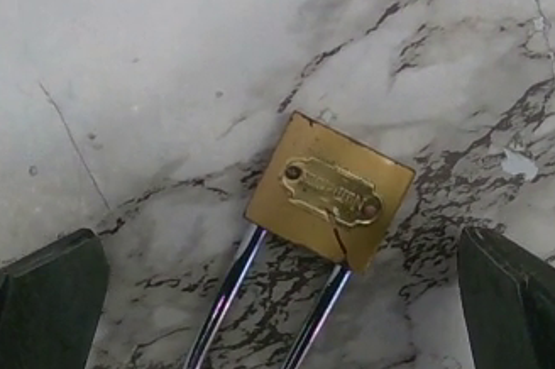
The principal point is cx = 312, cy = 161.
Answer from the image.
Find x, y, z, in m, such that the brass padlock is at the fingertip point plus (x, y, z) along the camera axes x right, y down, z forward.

[0.011, -0.012, -0.008]

